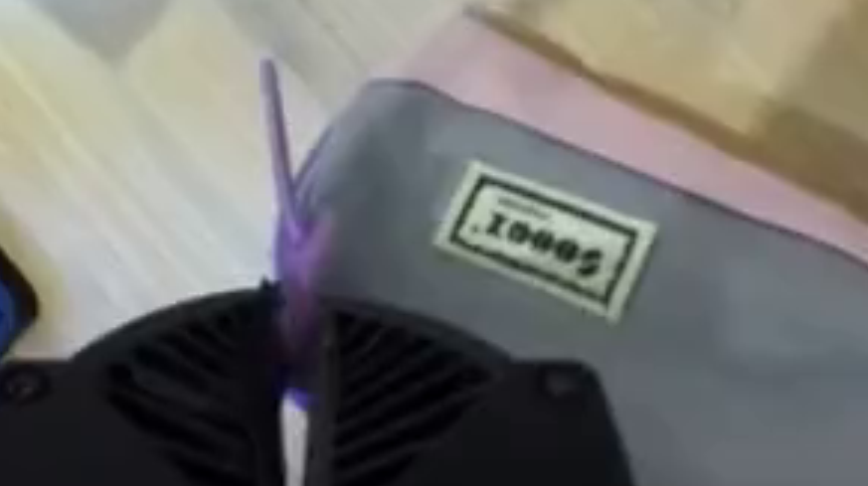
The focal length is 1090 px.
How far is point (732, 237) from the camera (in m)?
0.216
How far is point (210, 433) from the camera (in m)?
0.151
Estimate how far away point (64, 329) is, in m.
0.372
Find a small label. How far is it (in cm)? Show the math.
Location: (526, 231)
Edge pixels: (455, 198), (639, 275)
Apparent size = sqrt((639 - 455)^2 + (275 - 198)^2) = 199 px
Actual size ≈ 4.0 cm
Depth = focal length * actual size / apparent size = 1090 * 4.0 / 199 = 21.9 cm
